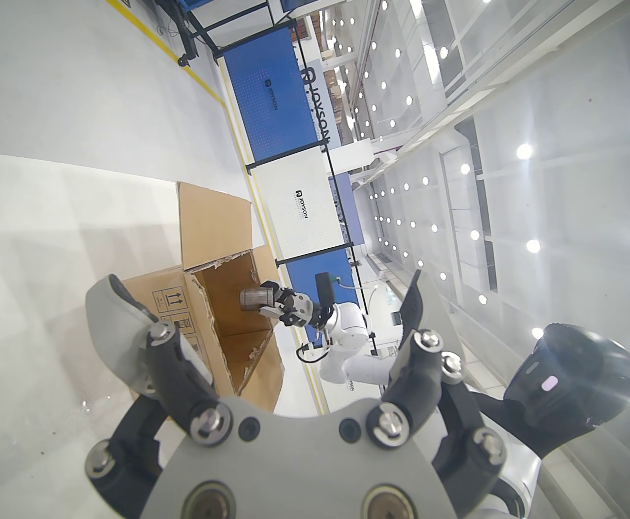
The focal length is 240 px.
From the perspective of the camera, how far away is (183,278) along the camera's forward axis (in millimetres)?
318

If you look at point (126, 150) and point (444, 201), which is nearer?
point (126, 150)

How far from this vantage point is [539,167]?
340.1 cm

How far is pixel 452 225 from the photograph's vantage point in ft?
17.949

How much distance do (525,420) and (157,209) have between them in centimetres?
89.6

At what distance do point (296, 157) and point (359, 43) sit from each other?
540.0cm

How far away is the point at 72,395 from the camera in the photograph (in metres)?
0.270

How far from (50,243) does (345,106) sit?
7994mm

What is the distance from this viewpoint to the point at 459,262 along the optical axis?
219.66 inches

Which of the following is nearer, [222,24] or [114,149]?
[114,149]

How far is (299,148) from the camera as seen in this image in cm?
298.2

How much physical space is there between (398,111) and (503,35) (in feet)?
9.897

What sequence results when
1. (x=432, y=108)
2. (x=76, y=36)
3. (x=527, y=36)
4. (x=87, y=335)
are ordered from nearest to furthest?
(x=87, y=335) < (x=76, y=36) < (x=527, y=36) < (x=432, y=108)

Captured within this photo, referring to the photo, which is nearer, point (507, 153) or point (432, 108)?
point (507, 153)

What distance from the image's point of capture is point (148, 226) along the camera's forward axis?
48.3cm

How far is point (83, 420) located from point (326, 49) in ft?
27.056

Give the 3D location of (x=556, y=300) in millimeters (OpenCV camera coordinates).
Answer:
(4152, 602, 3541)

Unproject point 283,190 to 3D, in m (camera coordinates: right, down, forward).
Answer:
(-0.243, -0.978, 3.150)

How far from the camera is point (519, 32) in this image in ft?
8.962

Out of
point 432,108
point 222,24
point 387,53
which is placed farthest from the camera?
point 387,53

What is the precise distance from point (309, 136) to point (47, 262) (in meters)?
3.126

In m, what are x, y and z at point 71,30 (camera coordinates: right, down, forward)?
(-1.136, -1.154, 0.978)

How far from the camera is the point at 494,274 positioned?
15.532ft
